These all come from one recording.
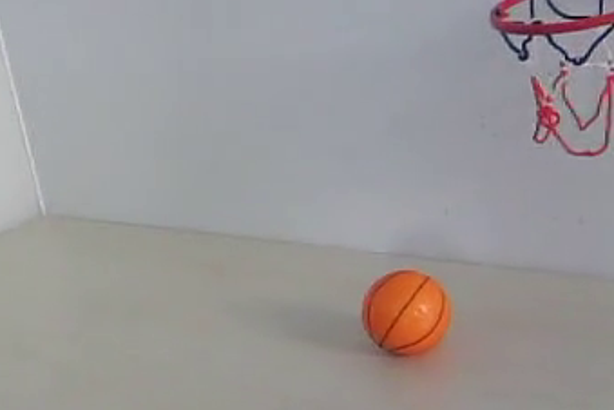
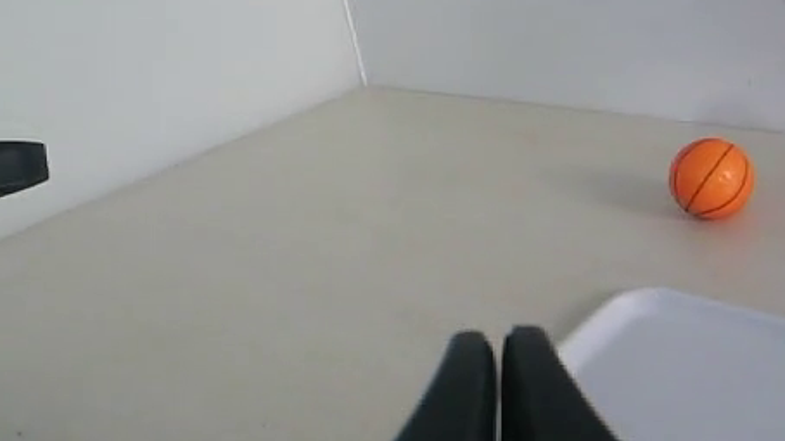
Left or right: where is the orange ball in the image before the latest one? right
